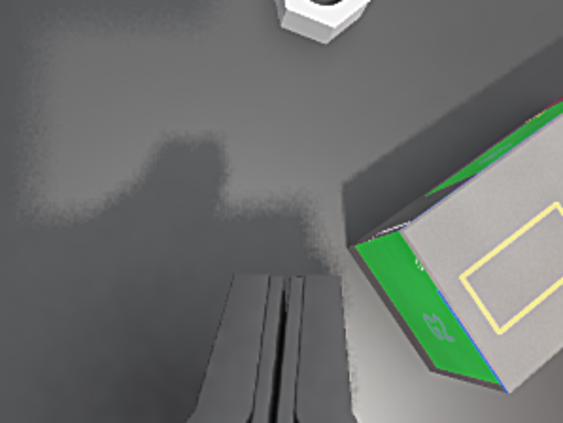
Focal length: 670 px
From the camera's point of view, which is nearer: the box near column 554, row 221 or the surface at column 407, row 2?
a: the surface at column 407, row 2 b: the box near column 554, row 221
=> b
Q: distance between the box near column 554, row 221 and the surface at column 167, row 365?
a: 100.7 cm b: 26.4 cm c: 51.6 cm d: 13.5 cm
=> d
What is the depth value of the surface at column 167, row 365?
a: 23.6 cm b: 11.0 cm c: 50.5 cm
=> a
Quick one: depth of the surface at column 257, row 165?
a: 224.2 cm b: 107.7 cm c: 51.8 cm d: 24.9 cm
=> d
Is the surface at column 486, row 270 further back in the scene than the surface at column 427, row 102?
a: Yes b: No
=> b
